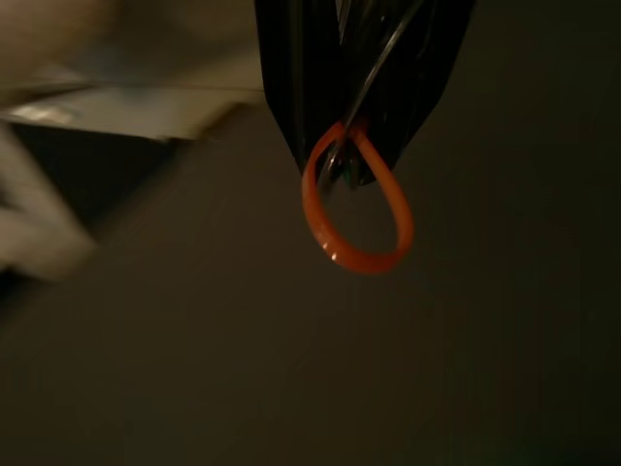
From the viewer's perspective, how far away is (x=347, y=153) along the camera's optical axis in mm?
80

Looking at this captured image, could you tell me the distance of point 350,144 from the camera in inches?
3.08

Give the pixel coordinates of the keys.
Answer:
(359,218)

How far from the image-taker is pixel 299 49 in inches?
2.63

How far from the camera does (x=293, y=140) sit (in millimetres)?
77

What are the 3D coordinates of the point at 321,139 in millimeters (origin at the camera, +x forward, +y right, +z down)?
(75, 2, -20)

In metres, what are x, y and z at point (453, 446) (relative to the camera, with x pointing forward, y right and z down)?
(0.115, 0.043, 0.063)

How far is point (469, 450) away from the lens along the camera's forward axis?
11.4 centimetres

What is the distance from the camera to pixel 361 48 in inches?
2.66

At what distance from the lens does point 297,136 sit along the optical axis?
7.6 centimetres

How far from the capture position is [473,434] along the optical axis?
116 millimetres
